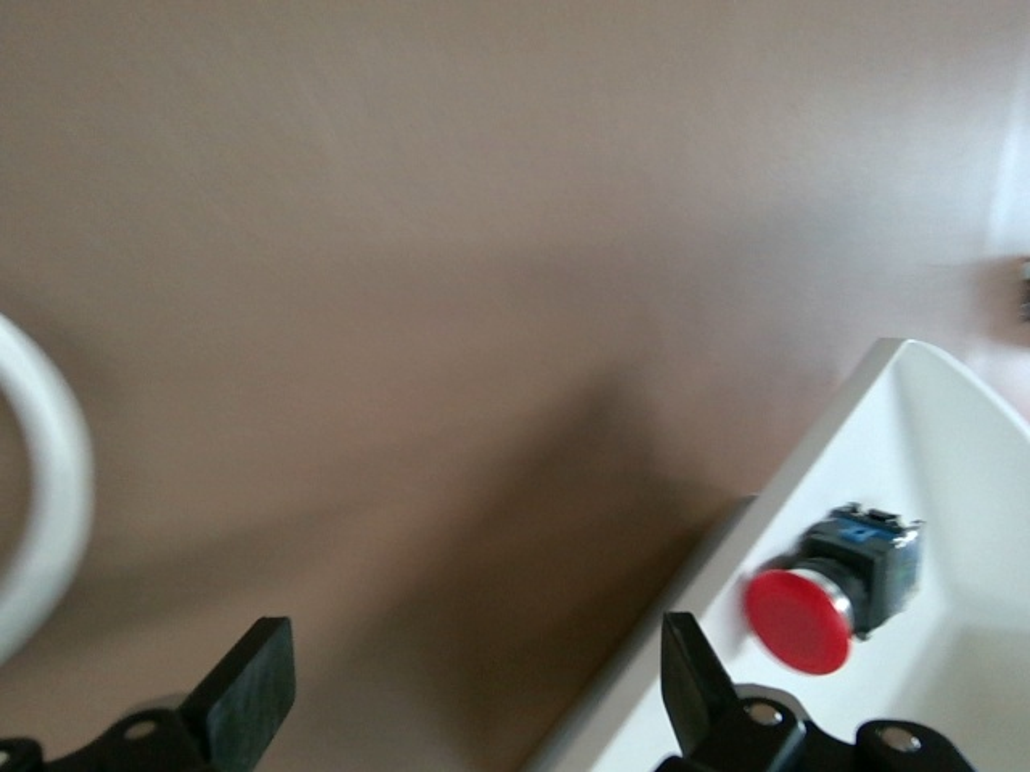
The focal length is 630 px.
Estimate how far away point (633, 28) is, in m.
0.32
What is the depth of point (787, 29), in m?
0.39
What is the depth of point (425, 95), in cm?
26.4
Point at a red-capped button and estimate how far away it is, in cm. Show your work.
Position in the image: (792, 611)
Opposite edges: (755, 578), (840, 663)
Span in the image = √((840 − 755)² + (663 − 578)²) = 120 px
Physical span ≈ 4.3 cm
Depth = focal length × physical span ÷ span in the image = 630 × 4.3 ÷ 120 = 22.6 cm
